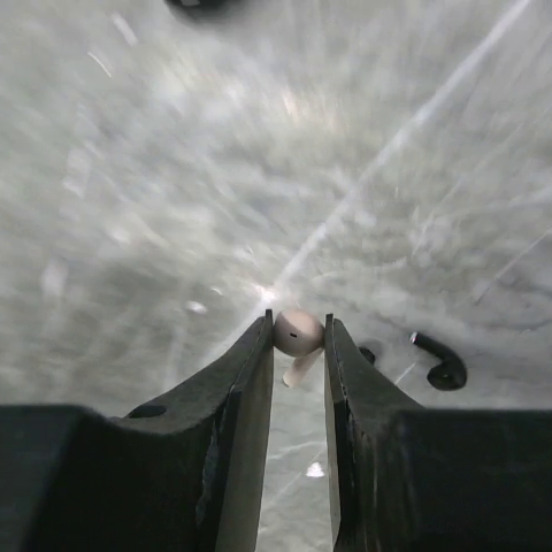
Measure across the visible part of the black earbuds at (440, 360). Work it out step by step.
Actual size ≈ 2.6 cm
Edges: (431, 337), (453, 390)
Size in pixels = √((453 − 431)² + (390 − 337)²) = 57 px
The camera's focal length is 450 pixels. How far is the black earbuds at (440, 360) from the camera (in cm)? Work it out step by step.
Distance = focal length × actual size / size in pixels = 450 × 2.6 / 57 = 20.5 cm
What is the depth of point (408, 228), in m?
0.207
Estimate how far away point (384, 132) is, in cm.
20.3
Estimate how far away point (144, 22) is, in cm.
21.7
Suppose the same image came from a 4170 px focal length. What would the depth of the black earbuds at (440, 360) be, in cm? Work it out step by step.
Distance = focal length × actual size / size in pixels = 4170 × 2.6 / 57 = 190.2 cm
